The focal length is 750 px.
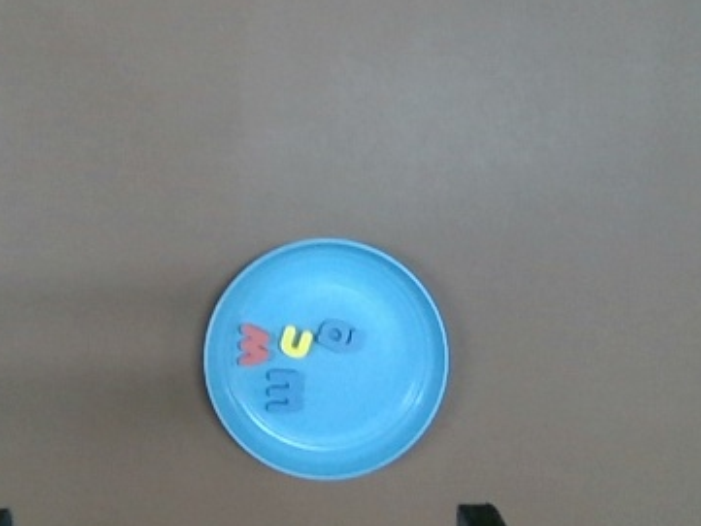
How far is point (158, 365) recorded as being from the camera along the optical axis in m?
0.628

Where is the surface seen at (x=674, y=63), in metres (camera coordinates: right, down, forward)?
(0.265, -0.165, 0.633)

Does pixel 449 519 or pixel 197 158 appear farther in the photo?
pixel 449 519

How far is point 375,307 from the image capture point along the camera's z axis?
0.629 metres

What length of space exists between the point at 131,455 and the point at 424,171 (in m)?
0.346

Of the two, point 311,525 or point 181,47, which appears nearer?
point 181,47

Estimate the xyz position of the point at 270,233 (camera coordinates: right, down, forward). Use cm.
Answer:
(-6.7, -2.4, 62.4)

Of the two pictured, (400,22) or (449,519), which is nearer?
(400,22)

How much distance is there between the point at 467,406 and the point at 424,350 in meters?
0.065

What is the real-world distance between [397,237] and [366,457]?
0.184m

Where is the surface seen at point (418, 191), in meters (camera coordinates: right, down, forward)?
(0.055, -0.060, 0.629)

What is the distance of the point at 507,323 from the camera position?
643 millimetres

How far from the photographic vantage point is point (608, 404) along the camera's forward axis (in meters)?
0.655

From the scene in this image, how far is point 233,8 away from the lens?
60.6cm

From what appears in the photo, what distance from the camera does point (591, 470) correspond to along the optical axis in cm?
65.9

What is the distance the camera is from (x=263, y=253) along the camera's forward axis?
0.626 meters

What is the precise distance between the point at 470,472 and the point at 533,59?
35.0cm

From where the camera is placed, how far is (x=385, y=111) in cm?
62.1

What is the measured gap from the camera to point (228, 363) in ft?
2.034

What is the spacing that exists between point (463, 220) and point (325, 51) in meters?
0.180

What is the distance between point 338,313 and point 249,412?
11.2cm
